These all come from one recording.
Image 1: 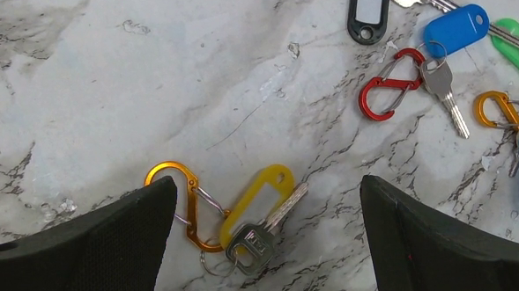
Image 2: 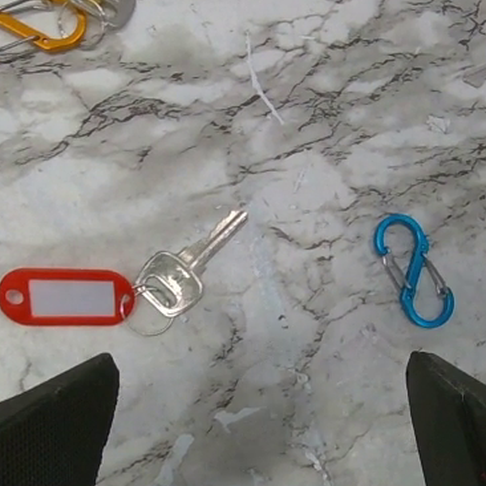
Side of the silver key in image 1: right.
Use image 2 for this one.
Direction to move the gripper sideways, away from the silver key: right.
